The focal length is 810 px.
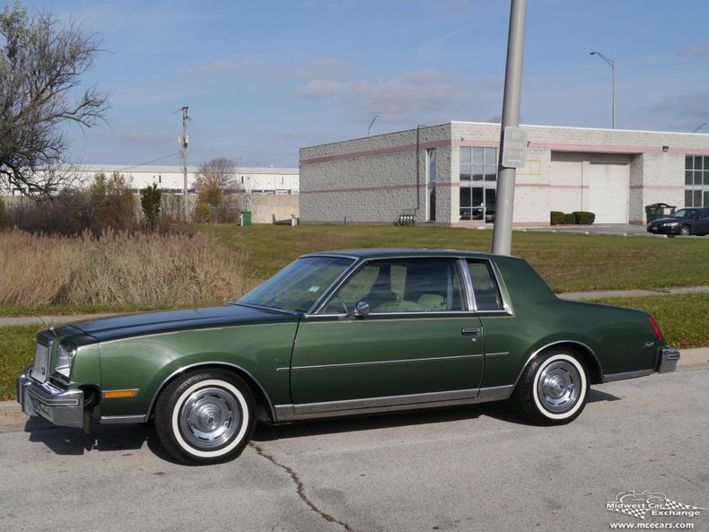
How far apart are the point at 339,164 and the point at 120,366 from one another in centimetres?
5311

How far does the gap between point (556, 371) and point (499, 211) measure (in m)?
4.00

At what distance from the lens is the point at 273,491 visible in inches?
207

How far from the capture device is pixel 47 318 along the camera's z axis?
1240 centimetres

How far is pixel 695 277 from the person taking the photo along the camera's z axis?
1761 cm

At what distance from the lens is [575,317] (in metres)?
7.00

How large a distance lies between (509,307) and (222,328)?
8.04 feet

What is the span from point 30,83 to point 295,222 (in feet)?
128

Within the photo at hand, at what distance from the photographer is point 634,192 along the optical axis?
175ft

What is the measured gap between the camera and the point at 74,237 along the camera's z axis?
21.2 m

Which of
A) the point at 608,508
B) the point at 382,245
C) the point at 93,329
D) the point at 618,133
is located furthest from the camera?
the point at 618,133

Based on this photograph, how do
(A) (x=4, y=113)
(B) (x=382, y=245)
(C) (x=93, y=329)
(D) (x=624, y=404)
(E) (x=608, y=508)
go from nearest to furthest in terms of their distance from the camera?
1. (E) (x=608, y=508)
2. (C) (x=93, y=329)
3. (D) (x=624, y=404)
4. (A) (x=4, y=113)
5. (B) (x=382, y=245)

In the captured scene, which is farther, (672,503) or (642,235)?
(642,235)

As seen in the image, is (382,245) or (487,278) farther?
(382,245)

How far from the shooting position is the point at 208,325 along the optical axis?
19.3 feet

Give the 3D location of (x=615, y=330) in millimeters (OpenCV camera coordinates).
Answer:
(2288, 567, 7148)

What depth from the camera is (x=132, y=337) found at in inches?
222

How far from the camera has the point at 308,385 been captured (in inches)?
236

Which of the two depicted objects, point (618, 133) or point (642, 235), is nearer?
point (642, 235)

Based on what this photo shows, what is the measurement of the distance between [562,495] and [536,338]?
182 cm

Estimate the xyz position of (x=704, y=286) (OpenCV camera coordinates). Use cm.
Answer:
(714, 42, 1664)

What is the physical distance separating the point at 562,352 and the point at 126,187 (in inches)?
1035

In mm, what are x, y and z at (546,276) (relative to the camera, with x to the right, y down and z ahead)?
(5087, 286, 21625)
